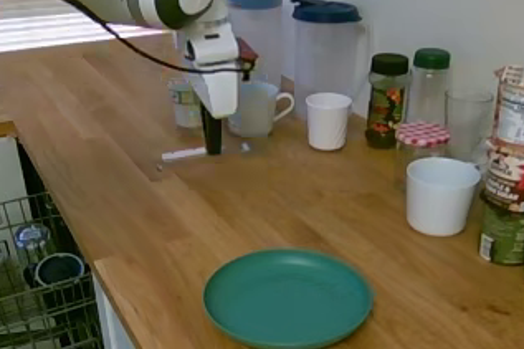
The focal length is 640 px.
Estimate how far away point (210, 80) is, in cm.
90.2
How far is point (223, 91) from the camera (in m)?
0.91
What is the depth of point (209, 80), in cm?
90.1
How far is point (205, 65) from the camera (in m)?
0.90
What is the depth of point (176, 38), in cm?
93.6
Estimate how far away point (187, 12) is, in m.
0.83
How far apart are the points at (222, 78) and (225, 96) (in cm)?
2.6
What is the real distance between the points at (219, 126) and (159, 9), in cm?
24.8
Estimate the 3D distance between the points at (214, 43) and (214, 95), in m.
0.07
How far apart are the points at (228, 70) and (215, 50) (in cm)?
3.3
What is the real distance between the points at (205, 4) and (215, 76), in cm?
9.6
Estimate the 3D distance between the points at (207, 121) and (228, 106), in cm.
9.7
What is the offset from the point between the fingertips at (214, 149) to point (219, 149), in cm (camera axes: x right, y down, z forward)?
0.9, 0.2, -0.9
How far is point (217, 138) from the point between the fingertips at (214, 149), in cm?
3.1
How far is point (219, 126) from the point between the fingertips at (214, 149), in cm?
5.2
